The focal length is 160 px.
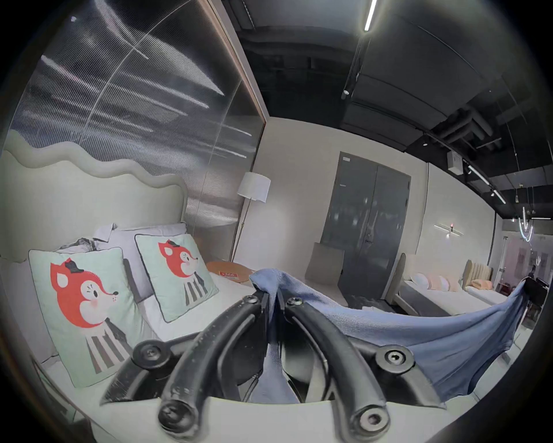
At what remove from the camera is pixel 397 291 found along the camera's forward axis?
2.126m

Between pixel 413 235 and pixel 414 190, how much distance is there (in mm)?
813

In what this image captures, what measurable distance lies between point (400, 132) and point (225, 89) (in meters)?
2.532

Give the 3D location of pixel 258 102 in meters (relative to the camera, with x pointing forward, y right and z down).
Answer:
(2.049, -0.277, -1.792)

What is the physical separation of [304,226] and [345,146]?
5.066 feet

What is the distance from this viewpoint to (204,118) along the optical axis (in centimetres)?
118.4

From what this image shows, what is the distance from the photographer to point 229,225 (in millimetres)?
2343

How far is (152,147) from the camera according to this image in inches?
30.41

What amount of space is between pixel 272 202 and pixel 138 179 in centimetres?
205.2

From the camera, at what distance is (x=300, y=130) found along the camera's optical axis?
256.6 cm

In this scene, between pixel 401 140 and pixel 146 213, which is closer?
pixel 146 213

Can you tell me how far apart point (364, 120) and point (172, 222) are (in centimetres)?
280.9

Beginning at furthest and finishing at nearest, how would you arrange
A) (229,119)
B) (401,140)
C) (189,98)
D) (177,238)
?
1. (401,140)
2. (229,119)
3. (189,98)
4. (177,238)

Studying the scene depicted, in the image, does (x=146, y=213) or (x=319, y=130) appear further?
(x=319, y=130)

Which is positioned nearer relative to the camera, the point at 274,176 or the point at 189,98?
the point at 189,98

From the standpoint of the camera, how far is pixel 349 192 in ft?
8.107

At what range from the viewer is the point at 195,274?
2.502 feet

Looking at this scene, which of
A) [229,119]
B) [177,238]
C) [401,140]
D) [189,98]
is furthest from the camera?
[401,140]

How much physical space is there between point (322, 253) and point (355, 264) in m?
1.187

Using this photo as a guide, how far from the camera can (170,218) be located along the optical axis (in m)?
1.035

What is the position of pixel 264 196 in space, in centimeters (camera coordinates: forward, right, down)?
(197.6, -15.0, -30.4)

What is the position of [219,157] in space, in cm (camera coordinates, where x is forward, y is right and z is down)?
(165.3, -63.1, -69.8)

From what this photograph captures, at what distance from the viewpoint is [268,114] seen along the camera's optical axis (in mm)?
2535
